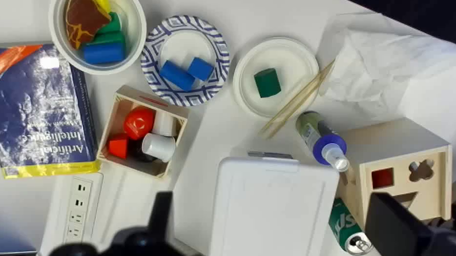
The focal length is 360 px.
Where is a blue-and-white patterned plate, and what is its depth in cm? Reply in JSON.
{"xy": [220, 49], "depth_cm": 61.4}
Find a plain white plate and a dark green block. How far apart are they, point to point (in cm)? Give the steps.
Plain white plate: at (292, 51), depth: about 63.4 cm
Dark green block: at (267, 82), depth: about 62.9 cm
Gap in the image plane: about 7.2 cm
Depth gap = 63.4 - 62.9 = 0.5 cm
Straight-line distance = sqrt(gap in the image plane^2 + depth gap^2) = sqrt(7.2^2 + 0.5^2) = 7.2 cm
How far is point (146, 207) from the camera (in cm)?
77.2
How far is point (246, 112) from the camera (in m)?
0.679
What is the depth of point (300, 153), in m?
0.715
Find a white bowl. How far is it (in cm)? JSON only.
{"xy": [55, 17], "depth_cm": 57.1}
